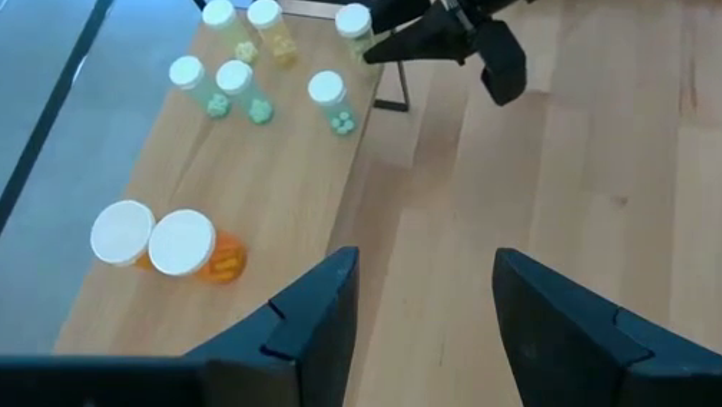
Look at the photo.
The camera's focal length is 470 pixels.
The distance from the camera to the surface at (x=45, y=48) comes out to 1.83 meters.
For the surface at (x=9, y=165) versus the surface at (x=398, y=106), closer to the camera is the surface at (x=398, y=106).
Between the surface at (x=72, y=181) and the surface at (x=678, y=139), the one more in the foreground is the surface at (x=678, y=139).
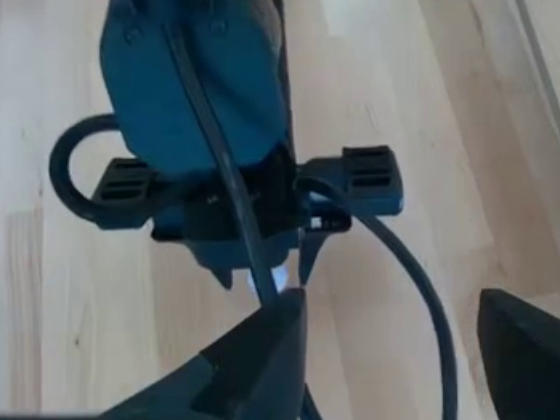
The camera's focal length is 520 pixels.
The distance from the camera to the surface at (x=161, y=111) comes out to 0.20 meters.
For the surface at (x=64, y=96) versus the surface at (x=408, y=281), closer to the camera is the surface at (x=408, y=281).
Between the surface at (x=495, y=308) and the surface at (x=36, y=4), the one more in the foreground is the surface at (x=495, y=308).
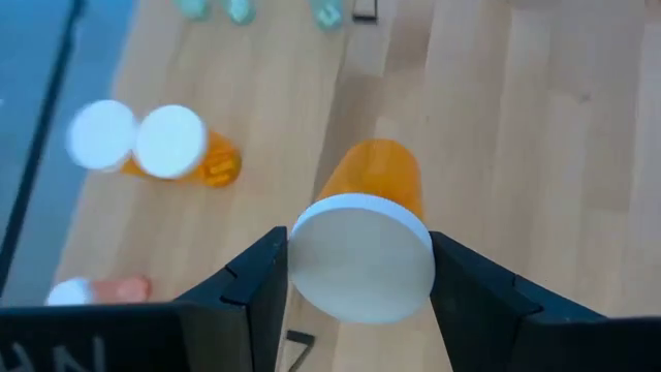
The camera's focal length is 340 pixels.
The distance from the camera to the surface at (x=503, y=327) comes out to 0.06 meters.
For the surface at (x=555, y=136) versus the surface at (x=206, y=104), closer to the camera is the surface at (x=206, y=104).
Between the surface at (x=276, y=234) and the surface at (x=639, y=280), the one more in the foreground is the surface at (x=276, y=234).
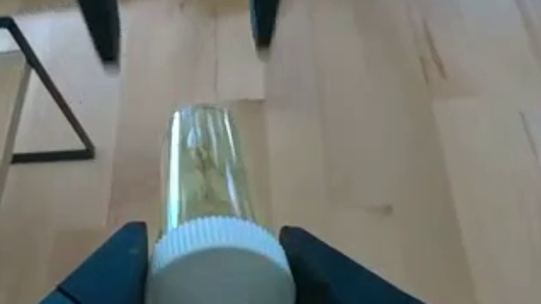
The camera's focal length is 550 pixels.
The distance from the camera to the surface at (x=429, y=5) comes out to 0.57 meters.
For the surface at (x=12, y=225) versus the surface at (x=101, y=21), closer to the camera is the surface at (x=101, y=21).
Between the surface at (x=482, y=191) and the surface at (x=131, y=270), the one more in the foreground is the surface at (x=131, y=270).
